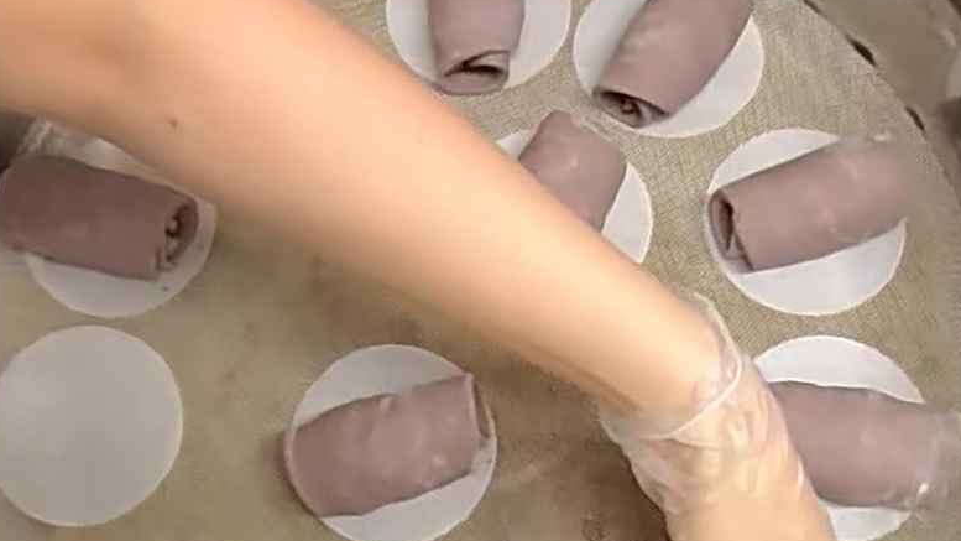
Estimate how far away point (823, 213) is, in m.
0.459
